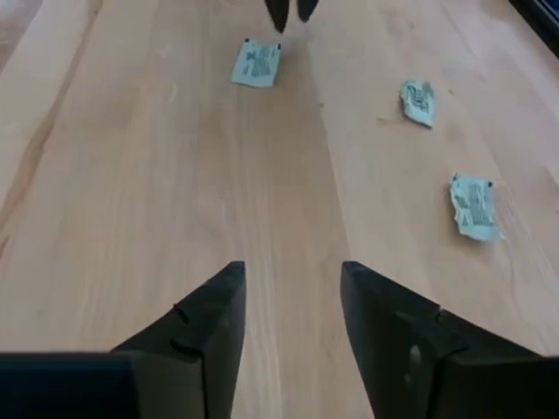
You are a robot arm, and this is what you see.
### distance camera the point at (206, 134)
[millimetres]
260 mm

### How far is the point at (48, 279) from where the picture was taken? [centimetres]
18.2 cm

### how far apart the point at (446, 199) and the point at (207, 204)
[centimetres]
16.9 cm

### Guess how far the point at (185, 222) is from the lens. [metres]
0.217 m

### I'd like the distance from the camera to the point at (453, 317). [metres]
0.074 m

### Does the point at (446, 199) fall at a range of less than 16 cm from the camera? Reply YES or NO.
NO

